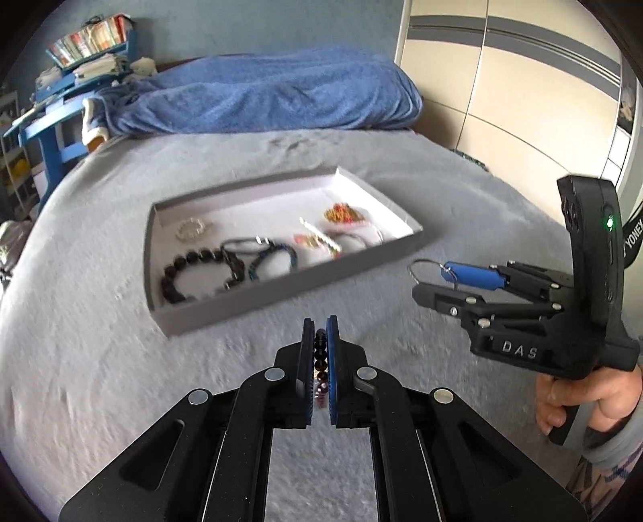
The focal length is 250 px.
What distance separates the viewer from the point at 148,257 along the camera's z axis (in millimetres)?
198

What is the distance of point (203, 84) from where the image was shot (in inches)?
26.64

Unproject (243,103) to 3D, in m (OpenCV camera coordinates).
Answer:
(-0.271, -0.566, 0.698)

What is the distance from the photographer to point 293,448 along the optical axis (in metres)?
0.127

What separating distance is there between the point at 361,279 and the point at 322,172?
206mm

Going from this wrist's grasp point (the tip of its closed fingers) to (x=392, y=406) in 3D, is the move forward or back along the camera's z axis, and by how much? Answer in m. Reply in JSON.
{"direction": "back", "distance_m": 0.070}

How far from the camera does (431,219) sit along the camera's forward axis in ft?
1.198

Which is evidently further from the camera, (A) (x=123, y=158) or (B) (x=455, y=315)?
(A) (x=123, y=158)

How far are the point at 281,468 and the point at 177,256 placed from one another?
214mm

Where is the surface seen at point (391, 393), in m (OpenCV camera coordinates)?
(0.021, 0.039, 0.066)

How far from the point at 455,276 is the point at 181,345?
0.238m

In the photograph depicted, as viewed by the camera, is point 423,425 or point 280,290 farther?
point 280,290

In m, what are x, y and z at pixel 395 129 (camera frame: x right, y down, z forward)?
(0.316, -0.585, 0.914)

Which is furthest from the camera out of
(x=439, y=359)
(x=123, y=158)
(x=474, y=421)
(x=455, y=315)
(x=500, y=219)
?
(x=123, y=158)

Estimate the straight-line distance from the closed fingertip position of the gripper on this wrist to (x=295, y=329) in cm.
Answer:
7.4

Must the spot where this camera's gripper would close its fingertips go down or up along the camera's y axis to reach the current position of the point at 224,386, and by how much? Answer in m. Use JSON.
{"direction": "down", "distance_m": 0.052}

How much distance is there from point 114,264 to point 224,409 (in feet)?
0.876

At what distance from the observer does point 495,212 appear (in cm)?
43.5

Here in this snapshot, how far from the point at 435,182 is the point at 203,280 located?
0.509 metres

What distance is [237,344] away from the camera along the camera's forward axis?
18.0cm

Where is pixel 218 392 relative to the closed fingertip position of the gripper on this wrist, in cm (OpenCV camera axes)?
(-7.3, 5.6, 1.8)

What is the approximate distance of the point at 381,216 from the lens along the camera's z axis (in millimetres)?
328

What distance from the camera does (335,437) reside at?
135mm

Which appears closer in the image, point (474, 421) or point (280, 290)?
point (474, 421)

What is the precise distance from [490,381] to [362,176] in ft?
1.356

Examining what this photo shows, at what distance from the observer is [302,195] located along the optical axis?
1.187ft

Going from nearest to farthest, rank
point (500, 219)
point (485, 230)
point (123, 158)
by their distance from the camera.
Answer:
1. point (485, 230)
2. point (500, 219)
3. point (123, 158)
